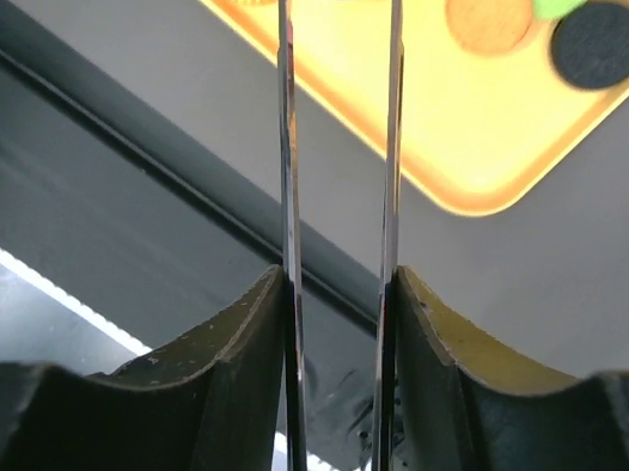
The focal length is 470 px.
If someone looks at a mirrored copy of this photo, which side, right or left, should they search for the tray @ 489,122? Answer: Left.
Suppose two copies of the round orange cookie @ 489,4 slid sideways at the same speed in opposite directions. Which way, left or right, is the one that exits the photo first going? Answer: Right.
Which side edge, right or left, would the round orange cookie leave the frame through if it took the shortest horizontal path out? Answer: Right.
